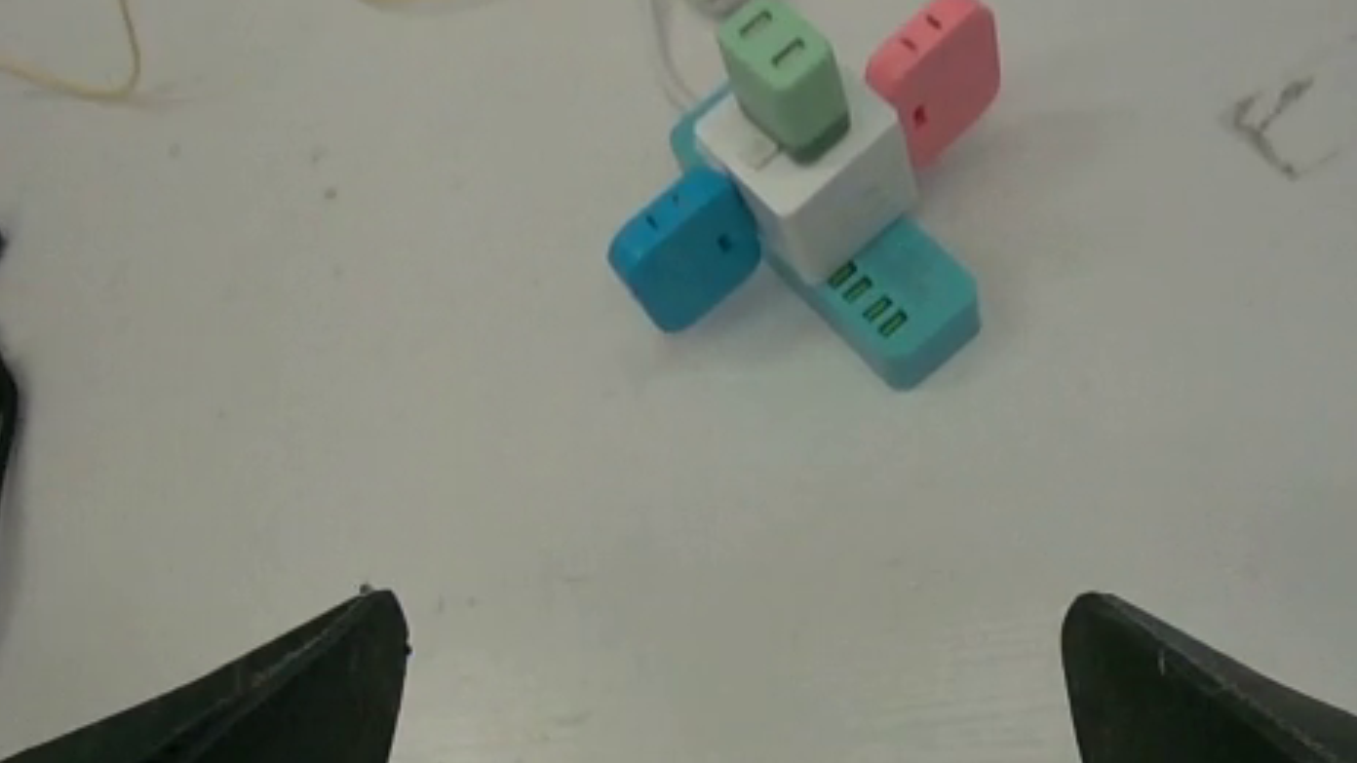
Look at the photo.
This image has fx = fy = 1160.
**Question:** What length does the green plug have?
**Answer:** ~0.056 meters

**Question:** will need to grip the green plug, how wide is it
**Answer:** ~0.037 meters

**Question:** Checking: how far is the green plug at column 782, row 62 from the white adapter block at column 820, row 209?
**Answer:** ~0.061 meters

